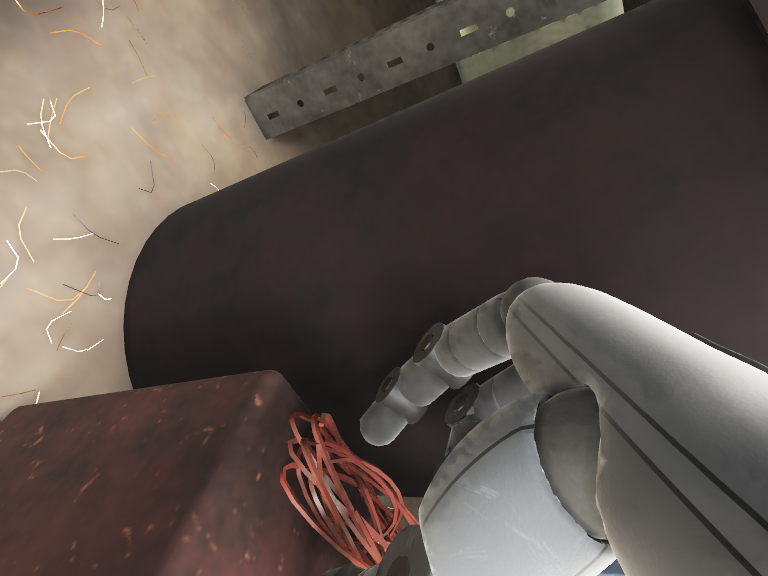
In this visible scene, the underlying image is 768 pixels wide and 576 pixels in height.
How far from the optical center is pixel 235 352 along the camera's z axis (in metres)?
0.263

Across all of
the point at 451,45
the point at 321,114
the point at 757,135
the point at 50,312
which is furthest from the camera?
the point at 321,114

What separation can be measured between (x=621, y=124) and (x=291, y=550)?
7.39 inches

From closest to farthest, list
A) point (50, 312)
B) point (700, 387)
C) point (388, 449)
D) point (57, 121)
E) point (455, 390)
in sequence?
point (700, 387) → point (455, 390) → point (388, 449) → point (50, 312) → point (57, 121)

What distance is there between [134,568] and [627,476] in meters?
0.125

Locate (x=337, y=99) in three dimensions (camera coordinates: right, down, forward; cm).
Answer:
(-4.1, -16.7, 43.7)

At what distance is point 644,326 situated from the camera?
0.293 feet

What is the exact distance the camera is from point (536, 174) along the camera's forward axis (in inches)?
7.52

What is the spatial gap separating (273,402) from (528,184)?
12.5 cm

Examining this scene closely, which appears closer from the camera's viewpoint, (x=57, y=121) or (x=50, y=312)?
(x=50, y=312)

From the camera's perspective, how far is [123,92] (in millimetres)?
343

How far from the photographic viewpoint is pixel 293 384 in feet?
0.816

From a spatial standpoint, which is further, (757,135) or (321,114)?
(321,114)

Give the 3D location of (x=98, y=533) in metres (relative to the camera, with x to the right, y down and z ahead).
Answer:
(-0.084, 0.072, 0.145)

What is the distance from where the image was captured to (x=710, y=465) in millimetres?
58

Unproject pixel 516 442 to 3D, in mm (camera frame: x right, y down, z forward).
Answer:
(22, 26, 83)

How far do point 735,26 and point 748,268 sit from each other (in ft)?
0.288

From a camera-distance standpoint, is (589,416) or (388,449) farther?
(388,449)

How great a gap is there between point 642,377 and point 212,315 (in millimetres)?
237

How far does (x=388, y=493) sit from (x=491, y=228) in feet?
0.361

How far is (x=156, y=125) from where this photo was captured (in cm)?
36.3

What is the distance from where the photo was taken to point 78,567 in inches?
5.42

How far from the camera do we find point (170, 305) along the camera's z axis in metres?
0.290
